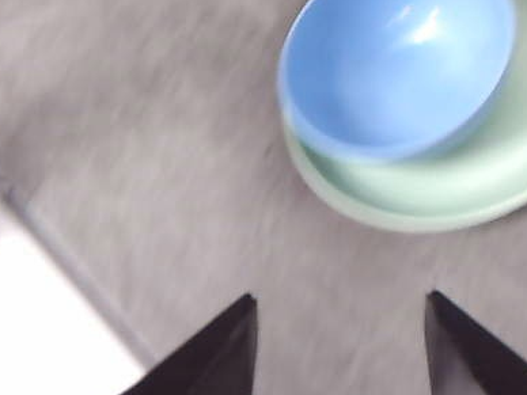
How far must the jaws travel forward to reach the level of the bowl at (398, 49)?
293 millimeters ahead.
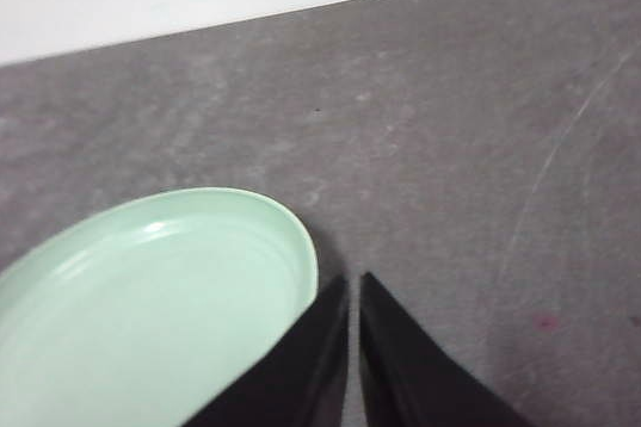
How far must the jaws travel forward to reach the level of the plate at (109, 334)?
136 millimeters ahead.
